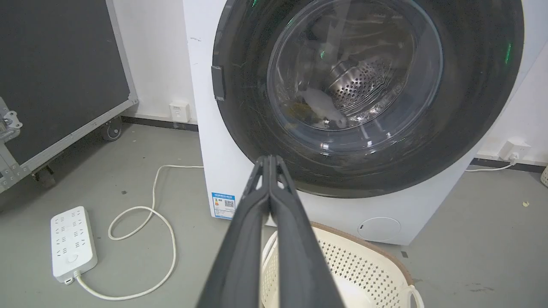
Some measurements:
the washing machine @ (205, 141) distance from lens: 50 cm
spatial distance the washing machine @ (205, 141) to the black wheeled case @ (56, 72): 65 cm
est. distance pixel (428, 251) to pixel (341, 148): 50 cm
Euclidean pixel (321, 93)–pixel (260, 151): 18 cm
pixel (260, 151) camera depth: 45 cm
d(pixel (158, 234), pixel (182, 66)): 73 cm
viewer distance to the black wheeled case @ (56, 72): 68 cm
